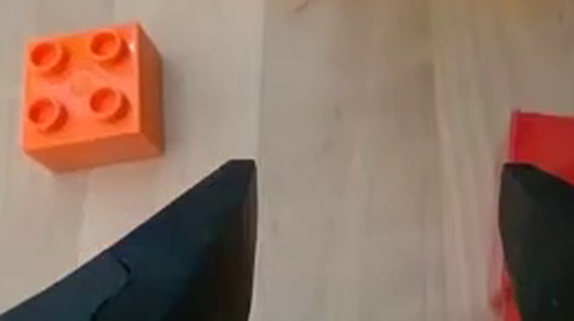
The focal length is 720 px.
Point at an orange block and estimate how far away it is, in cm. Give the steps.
Pixel: (94, 127)
Endpoints: (25, 109), (161, 86)
Size in pixels = sqrt((161 - 25)**2 + (109 - 86)**2) = 138 px
Real size ~ 3.5 cm
Depth = focal length * real size / size in pixels = 720 * 3.5 / 138 = 18.3 cm
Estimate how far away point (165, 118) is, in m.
0.199
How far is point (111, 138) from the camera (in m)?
0.180
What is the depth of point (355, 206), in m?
0.182
